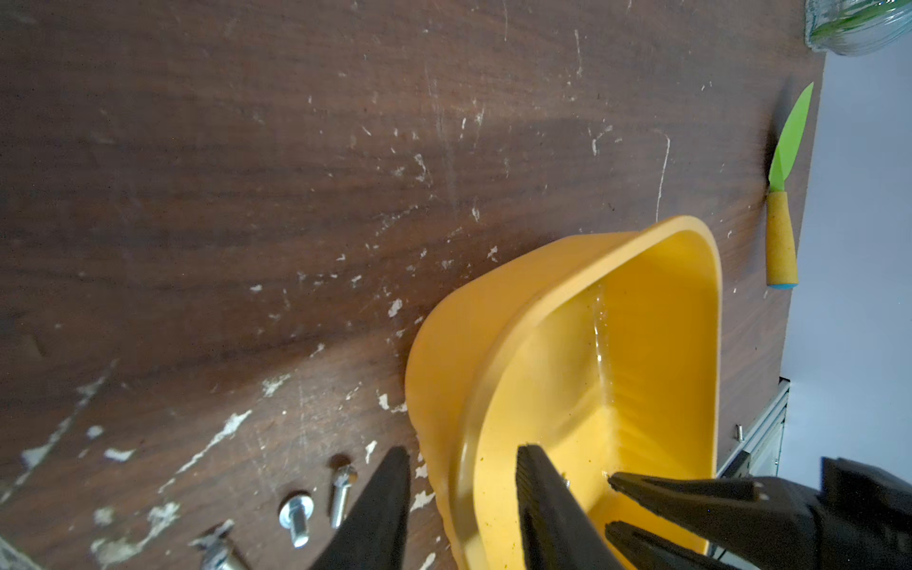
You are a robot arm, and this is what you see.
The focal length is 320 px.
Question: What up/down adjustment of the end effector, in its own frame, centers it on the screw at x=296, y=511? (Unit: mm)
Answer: Go 40 millimetres down.

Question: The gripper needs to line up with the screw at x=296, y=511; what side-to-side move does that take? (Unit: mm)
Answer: Probably 62 millimetres left.

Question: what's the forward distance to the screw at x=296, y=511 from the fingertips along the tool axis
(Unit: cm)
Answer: About 0.9 centimetres.

